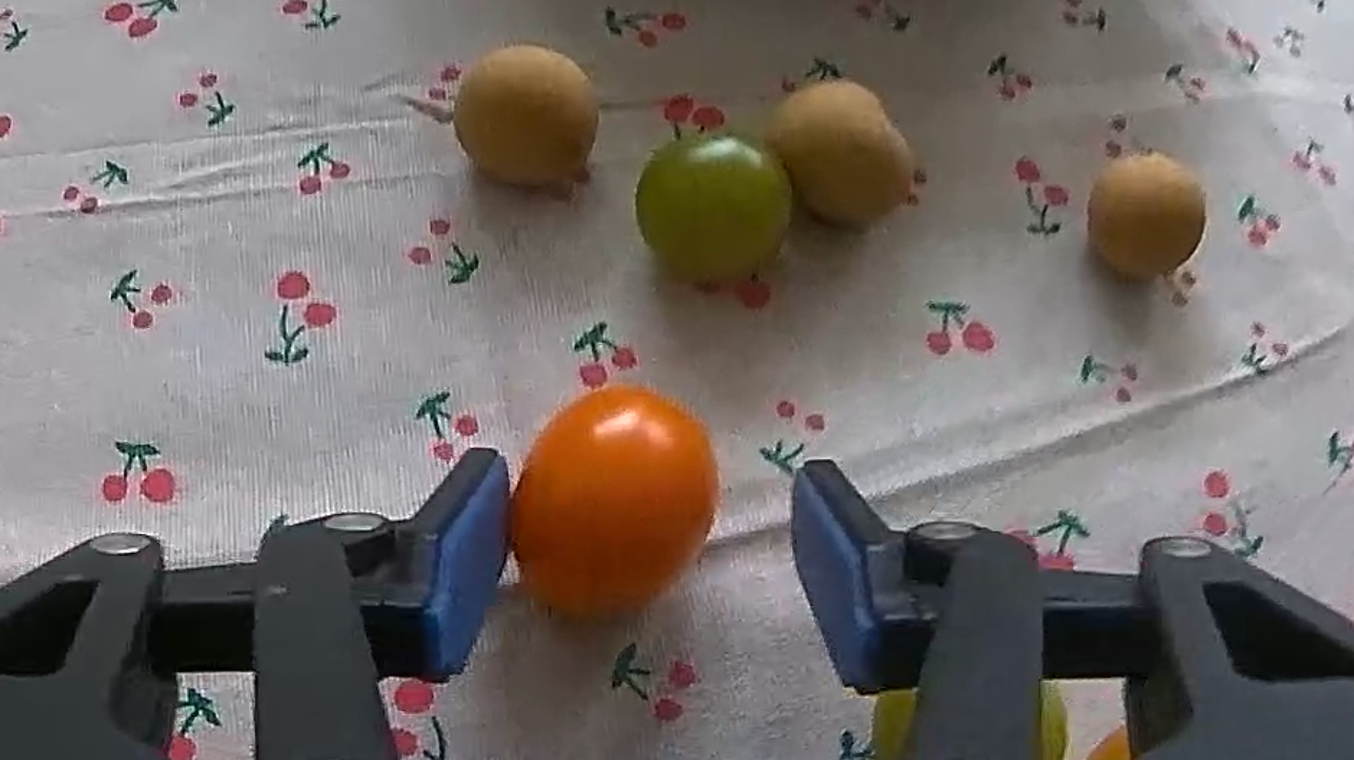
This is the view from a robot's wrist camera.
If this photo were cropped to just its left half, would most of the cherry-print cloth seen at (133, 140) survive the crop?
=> Yes
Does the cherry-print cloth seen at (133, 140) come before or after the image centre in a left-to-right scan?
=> Before
